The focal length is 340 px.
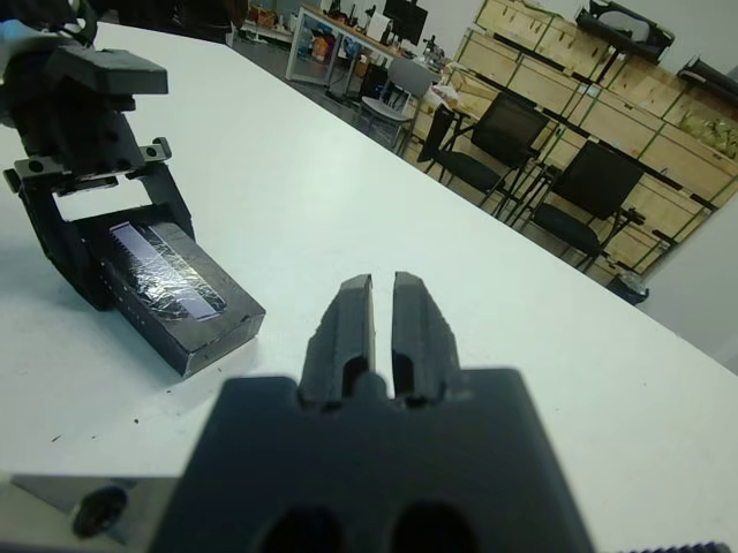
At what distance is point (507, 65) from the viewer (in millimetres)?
2490

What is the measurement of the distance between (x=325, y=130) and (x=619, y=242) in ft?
8.38

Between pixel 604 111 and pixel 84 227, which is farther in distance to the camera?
pixel 604 111

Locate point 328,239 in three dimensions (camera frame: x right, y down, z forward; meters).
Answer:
(-0.051, -0.054, 0.328)

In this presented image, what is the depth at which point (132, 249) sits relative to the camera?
0.663 ft

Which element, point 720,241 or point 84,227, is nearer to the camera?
point 84,227

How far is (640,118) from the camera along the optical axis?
85.59 inches

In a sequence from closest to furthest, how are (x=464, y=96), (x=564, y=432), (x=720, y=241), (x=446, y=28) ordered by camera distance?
1. (x=564, y=432)
2. (x=720, y=241)
3. (x=464, y=96)
4. (x=446, y=28)

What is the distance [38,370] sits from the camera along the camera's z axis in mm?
159

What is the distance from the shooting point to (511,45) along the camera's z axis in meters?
2.44

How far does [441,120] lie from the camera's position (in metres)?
2.16

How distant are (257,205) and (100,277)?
156 millimetres

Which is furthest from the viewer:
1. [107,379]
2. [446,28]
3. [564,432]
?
[446,28]

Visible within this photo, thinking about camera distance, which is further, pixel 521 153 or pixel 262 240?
pixel 521 153

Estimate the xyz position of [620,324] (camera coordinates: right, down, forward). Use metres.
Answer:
(0.307, 0.037, 0.436)

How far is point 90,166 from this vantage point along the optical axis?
7.08 inches

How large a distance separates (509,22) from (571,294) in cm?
283.8

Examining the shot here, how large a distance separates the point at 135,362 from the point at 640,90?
9.677ft

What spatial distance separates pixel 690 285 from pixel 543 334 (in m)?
2.55

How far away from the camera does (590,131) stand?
7.711 feet

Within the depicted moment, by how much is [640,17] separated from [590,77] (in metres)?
0.40

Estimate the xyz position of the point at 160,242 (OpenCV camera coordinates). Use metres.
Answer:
(-0.138, -0.033, 0.215)

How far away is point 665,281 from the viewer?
2.26 metres
